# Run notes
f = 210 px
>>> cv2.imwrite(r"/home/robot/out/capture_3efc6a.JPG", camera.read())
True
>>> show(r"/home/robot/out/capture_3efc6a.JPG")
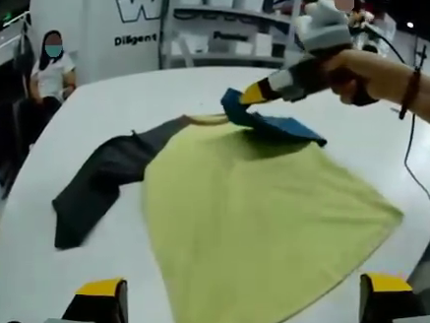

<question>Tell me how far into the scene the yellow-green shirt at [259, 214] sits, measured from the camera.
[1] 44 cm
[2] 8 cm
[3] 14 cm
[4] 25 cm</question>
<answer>4</answer>
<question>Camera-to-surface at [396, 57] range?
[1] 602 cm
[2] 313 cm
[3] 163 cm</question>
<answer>2</answer>
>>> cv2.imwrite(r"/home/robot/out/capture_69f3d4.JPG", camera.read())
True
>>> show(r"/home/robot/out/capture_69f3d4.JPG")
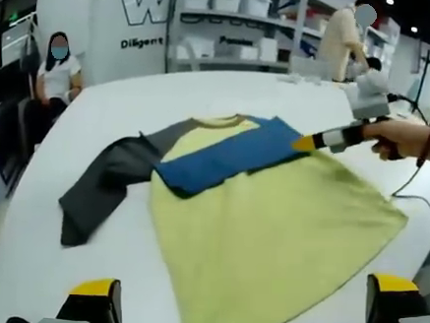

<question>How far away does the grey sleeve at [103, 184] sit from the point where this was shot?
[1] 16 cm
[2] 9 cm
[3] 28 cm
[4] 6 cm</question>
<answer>3</answer>
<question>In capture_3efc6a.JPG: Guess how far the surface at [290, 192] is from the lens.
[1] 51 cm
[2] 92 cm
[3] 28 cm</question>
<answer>3</answer>
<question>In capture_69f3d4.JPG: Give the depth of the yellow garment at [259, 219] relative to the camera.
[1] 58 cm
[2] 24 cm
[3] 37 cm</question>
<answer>2</answer>
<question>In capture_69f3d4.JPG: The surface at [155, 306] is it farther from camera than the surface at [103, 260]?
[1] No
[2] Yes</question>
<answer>1</answer>
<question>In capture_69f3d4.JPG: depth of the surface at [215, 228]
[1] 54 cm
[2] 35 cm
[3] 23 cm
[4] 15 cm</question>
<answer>3</answer>
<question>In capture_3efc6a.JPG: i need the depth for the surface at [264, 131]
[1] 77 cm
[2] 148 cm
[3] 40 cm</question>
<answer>3</answer>
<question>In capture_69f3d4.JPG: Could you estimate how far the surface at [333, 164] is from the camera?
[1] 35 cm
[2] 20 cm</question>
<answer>1</answer>
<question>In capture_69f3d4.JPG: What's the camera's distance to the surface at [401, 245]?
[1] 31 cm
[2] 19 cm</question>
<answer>2</answer>
